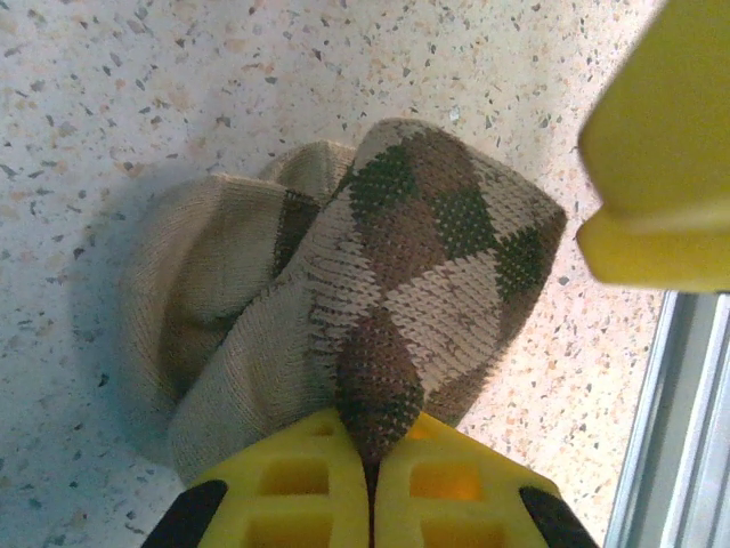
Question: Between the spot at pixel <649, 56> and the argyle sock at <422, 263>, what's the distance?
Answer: ~4.2 cm.

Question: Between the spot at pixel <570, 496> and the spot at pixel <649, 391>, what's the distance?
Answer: ~6.0 cm.

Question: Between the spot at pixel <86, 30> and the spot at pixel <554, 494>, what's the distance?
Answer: ~12.9 cm.

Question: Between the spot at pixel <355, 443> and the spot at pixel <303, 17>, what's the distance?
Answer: ~10.9 cm.

